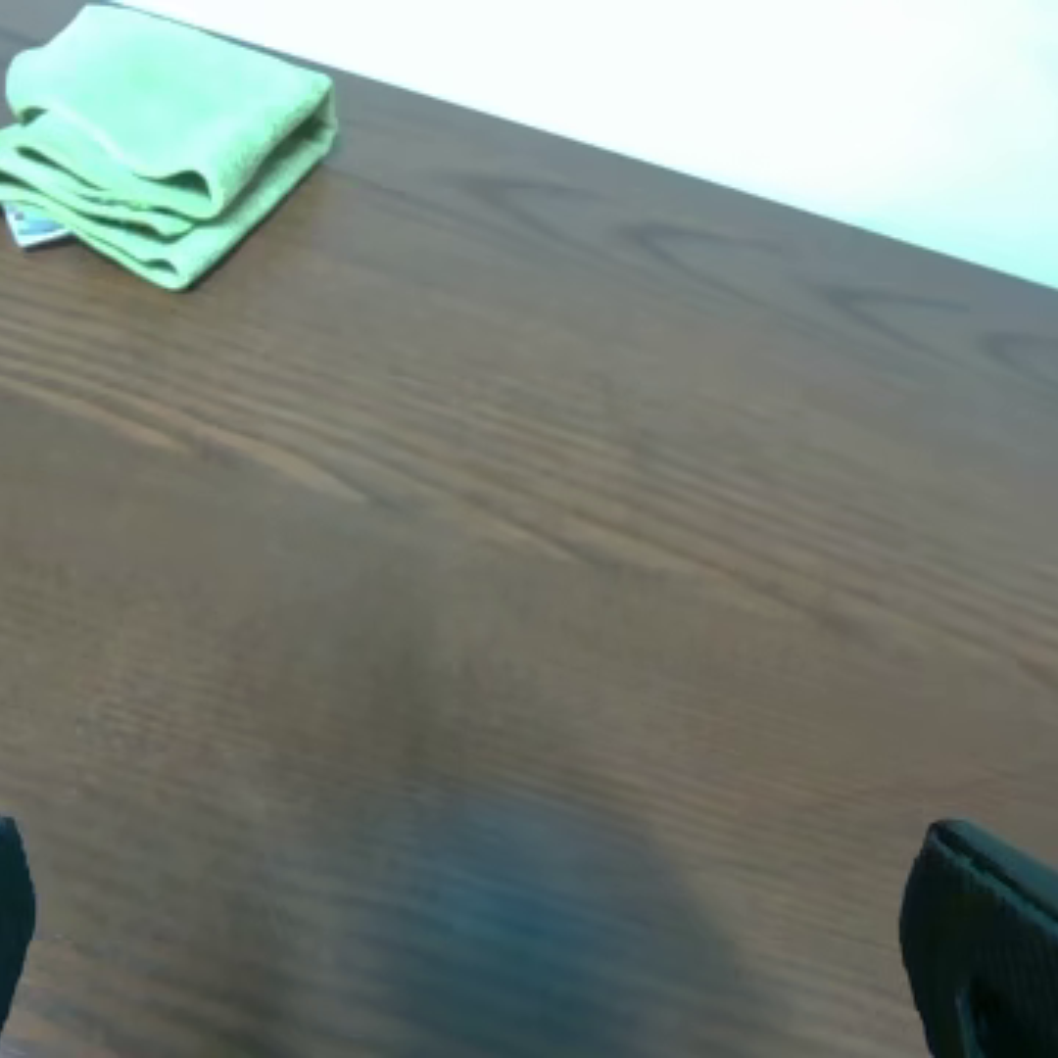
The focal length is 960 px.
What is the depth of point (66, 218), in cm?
36.2
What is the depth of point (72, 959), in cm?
20.3
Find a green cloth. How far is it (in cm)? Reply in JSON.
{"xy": [168, 133], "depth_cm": 38.8}
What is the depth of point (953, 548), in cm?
37.8
